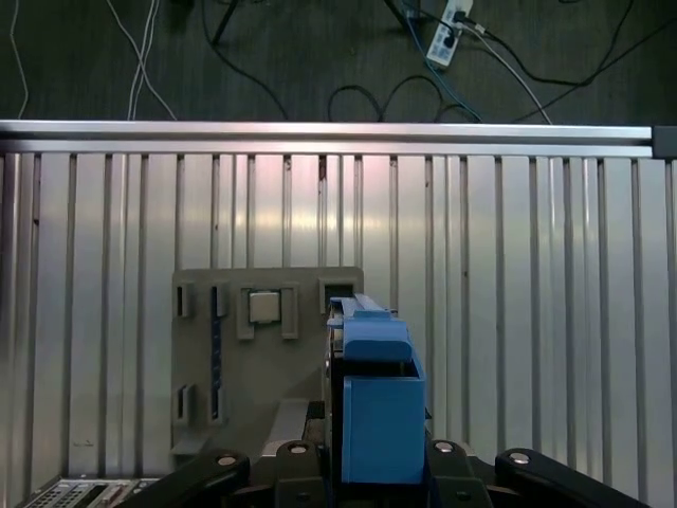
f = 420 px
From where the picture was taken, the spot at x=77, y=325 is about 18.0 inches away.
The spot at x=636, y=119 lies at roughly 53.4 inches from the camera.
Measured from the camera, the spot at x=259, y=415 is 17.7 inches away.
The spot at x=614, y=151 lies at a distance from the spot at x=54, y=373 of about 26.6 inches.
